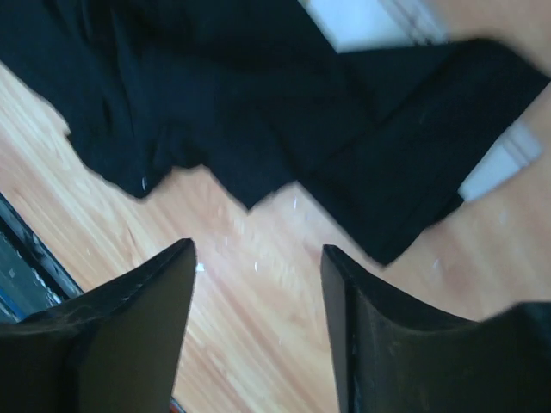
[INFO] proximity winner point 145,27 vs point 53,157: Point 145,27
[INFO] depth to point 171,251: 0.130 meters
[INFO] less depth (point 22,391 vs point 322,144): Point 22,391
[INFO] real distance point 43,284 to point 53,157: 0.134 meters
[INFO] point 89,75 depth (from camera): 0.202 meters
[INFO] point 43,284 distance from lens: 0.326 meters
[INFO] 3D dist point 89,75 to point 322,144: 0.135 meters
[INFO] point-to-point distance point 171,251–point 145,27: 0.126 meters
